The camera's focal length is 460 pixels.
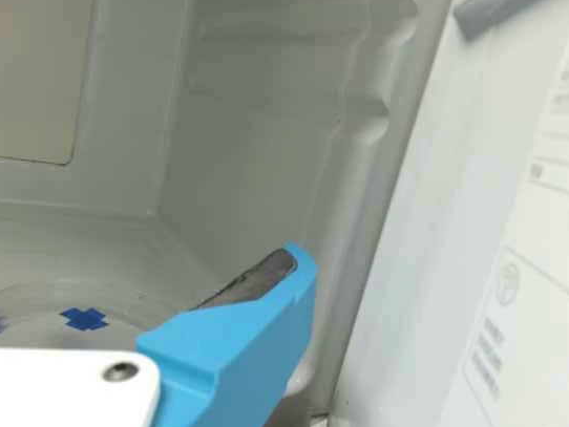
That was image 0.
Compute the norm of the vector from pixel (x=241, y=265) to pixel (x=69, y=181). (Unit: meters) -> Somewhere around 0.191 m.
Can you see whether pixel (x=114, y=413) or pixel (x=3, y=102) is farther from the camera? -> Pixel (x=3, y=102) is deeper.
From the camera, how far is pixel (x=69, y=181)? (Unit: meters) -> The depth is 0.390 m.
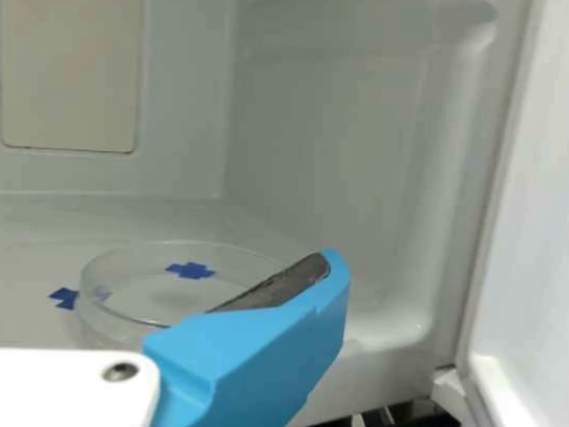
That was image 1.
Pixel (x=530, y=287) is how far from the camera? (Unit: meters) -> The camera is 0.159 m from pixel (x=530, y=287).
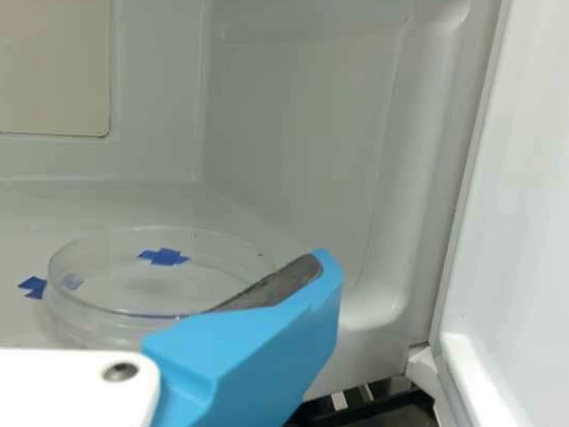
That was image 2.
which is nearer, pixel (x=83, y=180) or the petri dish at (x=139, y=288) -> The closer one is the petri dish at (x=139, y=288).
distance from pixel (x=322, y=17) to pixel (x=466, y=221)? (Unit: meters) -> 0.150 m
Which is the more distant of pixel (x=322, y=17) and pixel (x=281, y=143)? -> It's pixel (x=281, y=143).
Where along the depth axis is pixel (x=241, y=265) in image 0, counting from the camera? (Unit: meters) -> Looks like 0.299 m.
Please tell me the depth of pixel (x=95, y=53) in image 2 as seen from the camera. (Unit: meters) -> 0.354 m, roughly.
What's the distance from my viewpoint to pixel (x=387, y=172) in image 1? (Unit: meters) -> It's roughly 0.238 m from the lens.
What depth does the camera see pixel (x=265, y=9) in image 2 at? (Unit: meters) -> Approximately 0.313 m.
